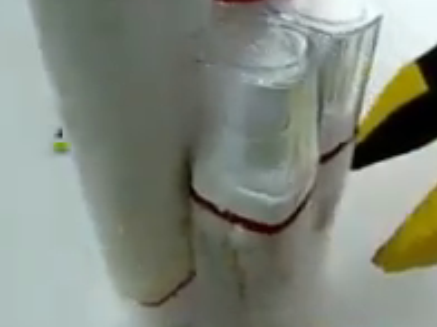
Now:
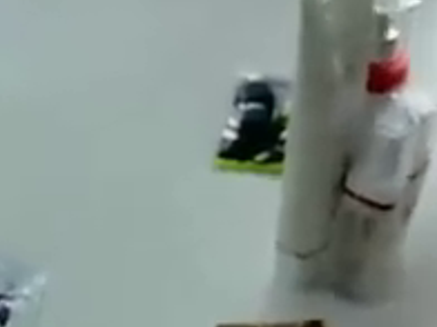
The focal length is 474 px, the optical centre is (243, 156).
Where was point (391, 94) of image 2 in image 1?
[263, 3]
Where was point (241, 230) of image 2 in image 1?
[80, 248]
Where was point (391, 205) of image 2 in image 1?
[282, 225]
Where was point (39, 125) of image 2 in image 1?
out of view
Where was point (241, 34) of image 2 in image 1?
out of view
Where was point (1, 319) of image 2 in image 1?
out of view
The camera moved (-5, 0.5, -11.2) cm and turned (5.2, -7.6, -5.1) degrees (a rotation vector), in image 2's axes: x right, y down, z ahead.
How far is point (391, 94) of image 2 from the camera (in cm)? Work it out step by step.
Same point in image 1: (263, 3)
Lens distortion: too large to triangulate
Estimated depth ≈ 23.7 cm
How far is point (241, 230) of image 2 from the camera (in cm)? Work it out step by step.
Same point in image 1: (80, 248)
Lens distortion: too large to triangulate
Estimated depth ≈ 32.0 cm
